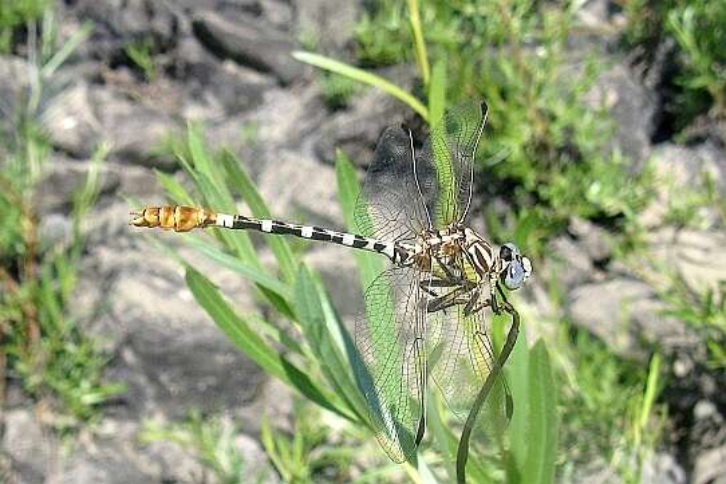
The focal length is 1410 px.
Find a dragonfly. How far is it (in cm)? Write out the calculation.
Location: (413, 282)
Opposite edges: (383, 132), (464, 480)
Apparent size = √((464 − 383)² + (480 − 132)²) = 357 px
Actual size ≈ 4.4 cm
Depth = focal length × actual size / apparent size = 1410 × 4.4 / 357 = 17.4 cm
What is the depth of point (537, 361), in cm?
16.9
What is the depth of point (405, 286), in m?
0.177
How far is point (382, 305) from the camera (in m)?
0.175
